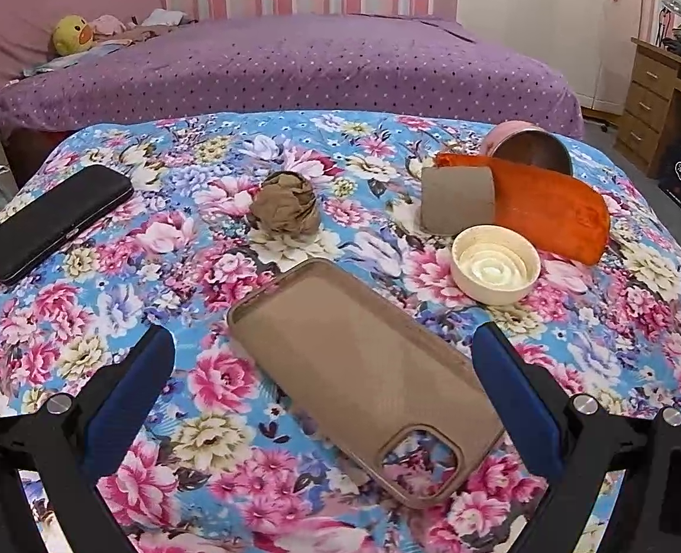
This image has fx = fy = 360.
Operator: The cardboard tube at (457, 199) — depth (centimeters)? Roughly is fine. Return JSON.
Robot: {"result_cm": 25}
Operator: What distance is there between the cream lid at (495, 264) and the tipped pink mug at (527, 149) (centimeters)? Roughly is fine. Return JSON.
Robot: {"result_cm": 10}
Operator: The orange cloth at (551, 211) is less than 33 centimetres from camera, true? Return JSON.
Robot: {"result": true}
Operator: Which is nearer to the camera, would you say: the tan phone case at (356, 371) or the black phone at (55, 219)? Return JSON.
Robot: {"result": "tan phone case"}
Operator: For the surface at (392, 466) and the cream lid at (495, 264), which is farther from the camera? Return JSON.
Robot: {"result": "cream lid at (495, 264)"}
Operator: Quick one: depth of the crumpled brown paper ball at (284, 204) (centimeters)? Roughly is fine. Return JSON.
Robot: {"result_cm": 23}
Operator: Which object lies further away from the lens, the tipped pink mug at (527, 149) or the surface at (404, 13)? Return JSON.
Robot: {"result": "surface at (404, 13)"}
Operator: Depth of the floral bedspread at (180, 228) from the viewer (centimeters)? Roughly is fine. Return JSON.
Robot: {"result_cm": 26}
